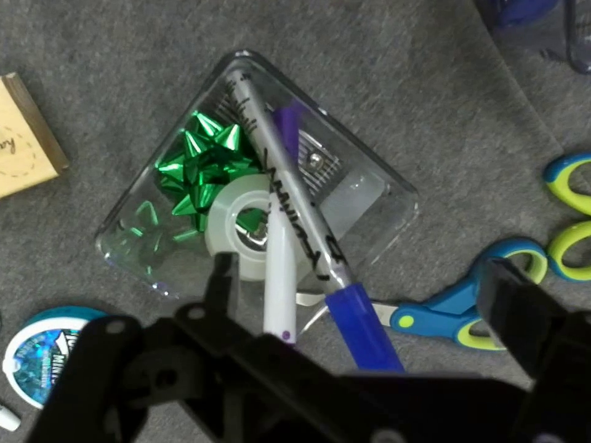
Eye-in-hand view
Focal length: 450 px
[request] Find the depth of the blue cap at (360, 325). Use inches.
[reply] It's about 7.2 inches away.
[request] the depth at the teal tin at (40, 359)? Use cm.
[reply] It's roughly 26.9 centimetres from the lens.
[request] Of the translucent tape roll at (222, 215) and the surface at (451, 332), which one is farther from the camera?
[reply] Probably the surface at (451, 332).
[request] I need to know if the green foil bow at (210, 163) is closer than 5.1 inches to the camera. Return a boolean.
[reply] False
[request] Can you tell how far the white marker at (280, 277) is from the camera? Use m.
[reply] Approximately 0.203 metres.
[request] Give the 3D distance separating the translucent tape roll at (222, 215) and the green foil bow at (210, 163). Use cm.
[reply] Approximately 2.7 centimetres.
